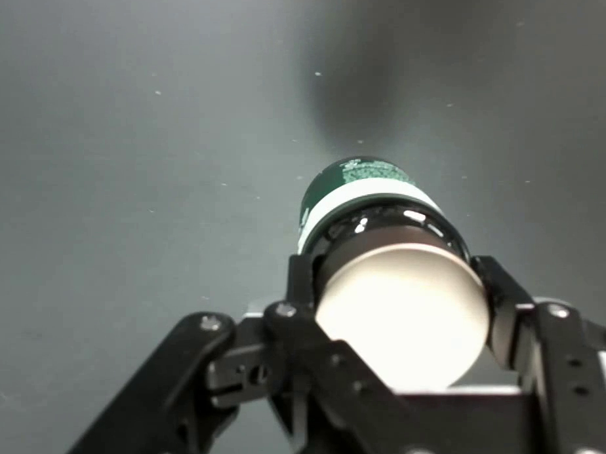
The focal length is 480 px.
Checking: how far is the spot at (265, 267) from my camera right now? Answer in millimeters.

415

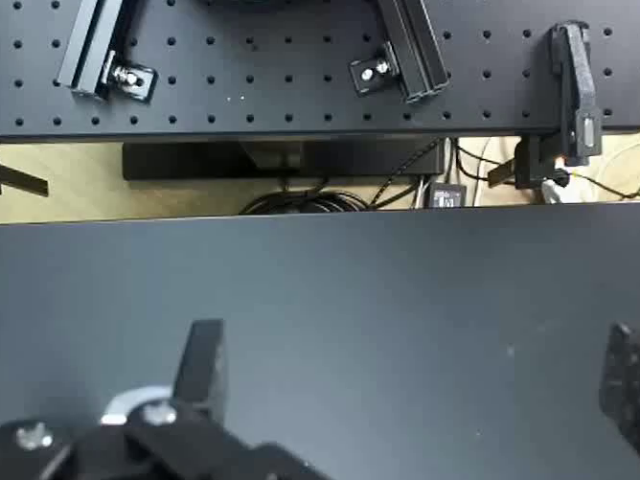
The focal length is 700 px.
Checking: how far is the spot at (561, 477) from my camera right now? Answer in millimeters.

587

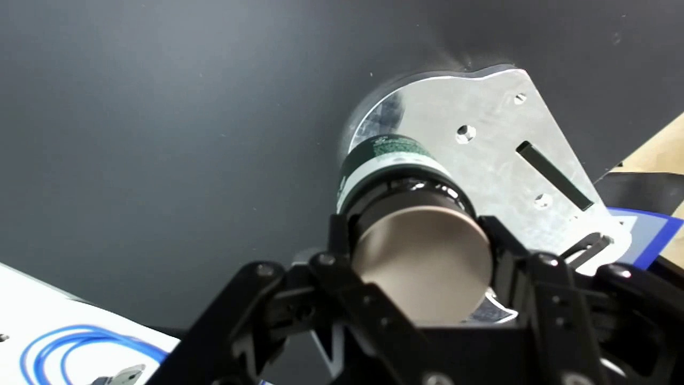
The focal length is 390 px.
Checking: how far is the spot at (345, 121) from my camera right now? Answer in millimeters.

321

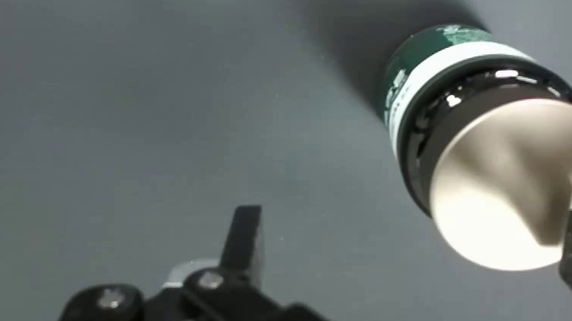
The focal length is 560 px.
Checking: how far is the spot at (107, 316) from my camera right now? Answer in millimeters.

102

